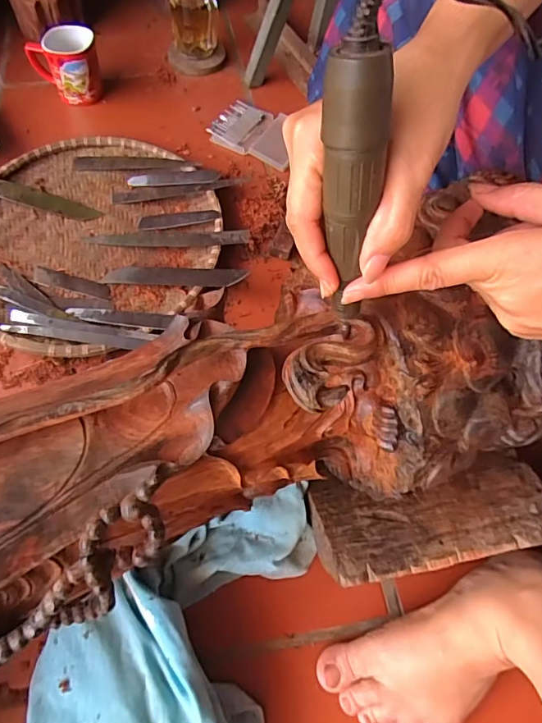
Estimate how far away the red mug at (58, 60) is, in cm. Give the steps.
Opposite edges: (69, 24), (69, 105)
True span ≈ 12.9 cm
Span in pixels = 105 - 24 = 81 px
Focal length ≈ 460 px
Depth = focal length × true span / span in pixels = 460 × 12.9 / 81 = 73.3 cm
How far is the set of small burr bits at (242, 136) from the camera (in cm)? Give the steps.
Opposite edges: (207, 129), (287, 163)
True span ≈ 13.4 cm
Span in pixels = √((287 - 207)² + (163 - 129)²) = 87 px
Depth = focal length × true span / span in pixels = 460 × 13.4 / 87 = 70.9 cm
